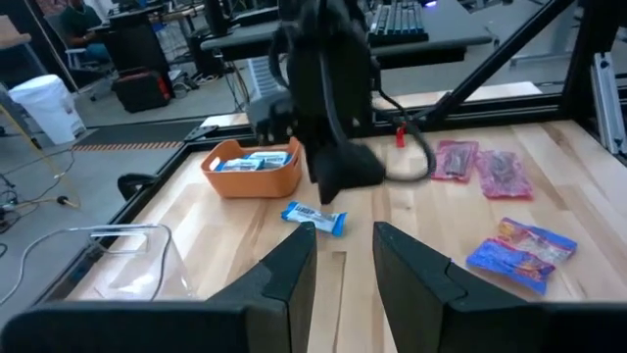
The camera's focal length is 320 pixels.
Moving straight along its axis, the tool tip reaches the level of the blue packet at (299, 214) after 30.6 centimeters.
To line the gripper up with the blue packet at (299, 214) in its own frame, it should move 3.5 centimeters to the left and 14.3 centimeters down.
